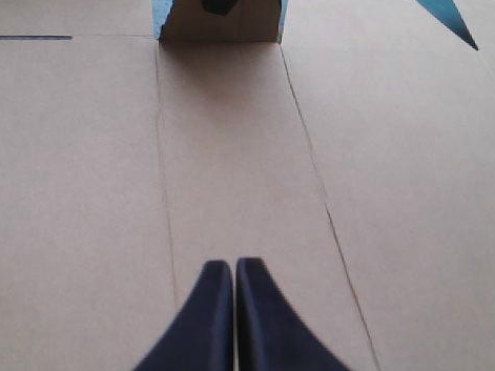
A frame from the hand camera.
How far is the box seen at [56, 177] from my fingertips? Use a full sentence.
Answer: The straight-line distance between the gripper tips and the box seen at [56, 177] is 247 millimetres.
